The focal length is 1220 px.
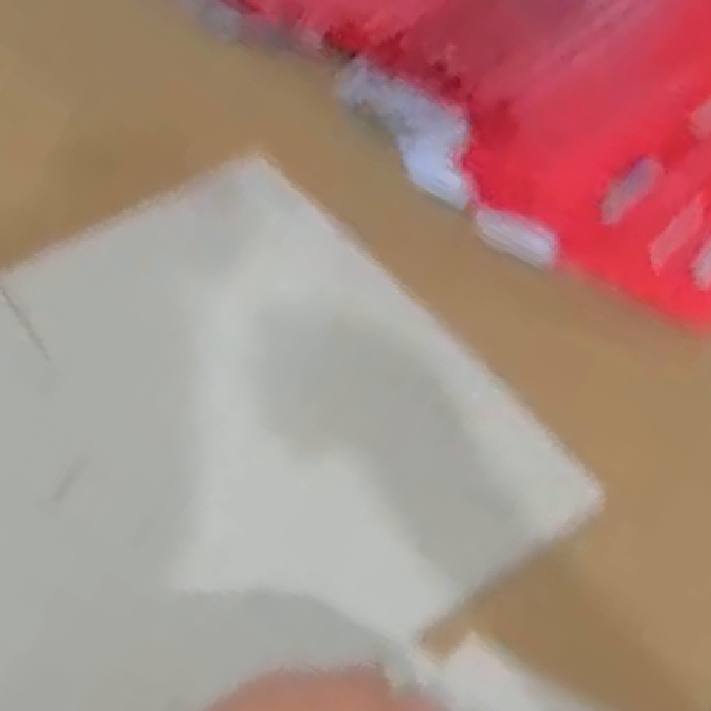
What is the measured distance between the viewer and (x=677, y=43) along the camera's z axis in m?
0.751

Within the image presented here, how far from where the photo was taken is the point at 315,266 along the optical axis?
2.302ft

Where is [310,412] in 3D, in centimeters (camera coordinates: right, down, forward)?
(-2.3, 3.0, 65.1)

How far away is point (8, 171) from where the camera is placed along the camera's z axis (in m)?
0.818

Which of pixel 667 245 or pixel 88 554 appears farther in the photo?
pixel 667 245

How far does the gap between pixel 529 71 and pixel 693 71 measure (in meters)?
0.120

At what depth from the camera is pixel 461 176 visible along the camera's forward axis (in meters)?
0.743

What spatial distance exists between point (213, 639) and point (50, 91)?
416 mm

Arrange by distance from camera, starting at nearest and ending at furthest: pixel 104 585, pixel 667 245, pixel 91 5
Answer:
pixel 104 585
pixel 667 245
pixel 91 5

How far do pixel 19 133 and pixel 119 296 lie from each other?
0.208 m

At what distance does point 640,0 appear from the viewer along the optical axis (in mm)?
749

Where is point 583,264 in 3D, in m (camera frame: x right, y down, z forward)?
(0.134, -0.054, 0.708)

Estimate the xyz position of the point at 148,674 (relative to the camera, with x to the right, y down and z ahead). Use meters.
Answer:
(-0.095, 0.147, 0.583)

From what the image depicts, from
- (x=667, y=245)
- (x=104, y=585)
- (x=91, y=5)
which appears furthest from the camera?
(x=91, y=5)

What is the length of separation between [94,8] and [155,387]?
0.345 meters

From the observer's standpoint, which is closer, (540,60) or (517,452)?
(517,452)

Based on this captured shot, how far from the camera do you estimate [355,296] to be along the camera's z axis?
0.692 meters

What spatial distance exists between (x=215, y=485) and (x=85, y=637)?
0.311ft

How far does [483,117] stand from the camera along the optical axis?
700 mm

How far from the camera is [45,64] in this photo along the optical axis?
0.831 metres

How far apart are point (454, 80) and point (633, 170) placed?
0.122m

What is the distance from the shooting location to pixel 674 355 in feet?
2.250

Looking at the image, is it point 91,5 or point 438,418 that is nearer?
point 438,418
